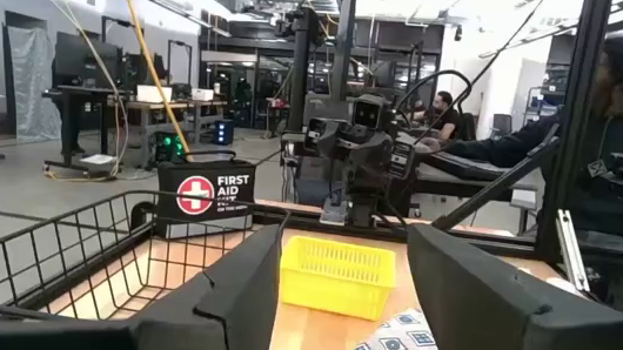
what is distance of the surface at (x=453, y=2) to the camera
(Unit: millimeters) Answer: 4354 mm
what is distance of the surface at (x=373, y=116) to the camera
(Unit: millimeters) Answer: 615 mm
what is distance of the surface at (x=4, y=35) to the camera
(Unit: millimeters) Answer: 4098 mm
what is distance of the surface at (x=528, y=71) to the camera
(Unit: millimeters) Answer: 4376 mm
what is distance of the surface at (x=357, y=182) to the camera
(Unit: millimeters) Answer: 748 mm
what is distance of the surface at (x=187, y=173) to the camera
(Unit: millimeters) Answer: 639 mm
